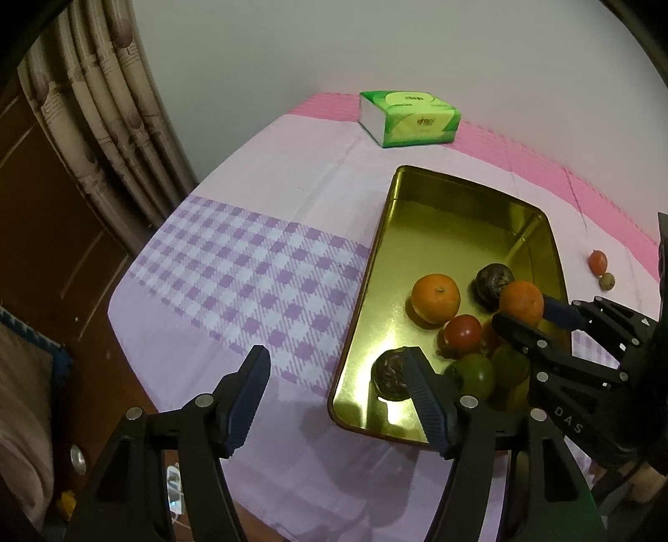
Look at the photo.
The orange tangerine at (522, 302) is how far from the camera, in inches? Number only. 5.6
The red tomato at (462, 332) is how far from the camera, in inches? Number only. 6.6
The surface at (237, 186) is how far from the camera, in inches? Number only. 11.5
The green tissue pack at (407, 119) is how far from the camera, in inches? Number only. 11.3
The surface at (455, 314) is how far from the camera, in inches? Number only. 7.8
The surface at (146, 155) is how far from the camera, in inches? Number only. 25.8
